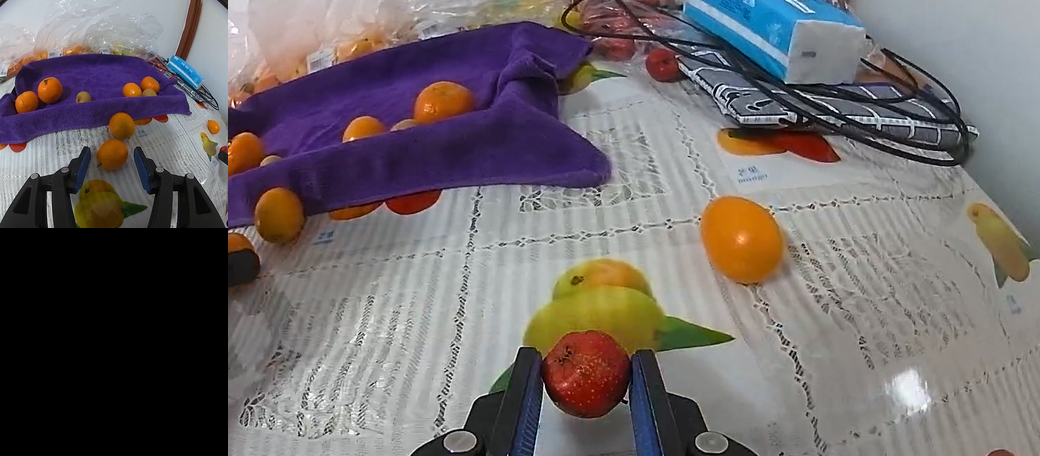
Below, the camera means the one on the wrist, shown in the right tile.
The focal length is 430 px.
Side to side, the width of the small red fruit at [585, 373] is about 2.3 cm.
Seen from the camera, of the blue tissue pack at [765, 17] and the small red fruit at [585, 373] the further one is the blue tissue pack.
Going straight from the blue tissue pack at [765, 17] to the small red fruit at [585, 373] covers 29.0 cm.
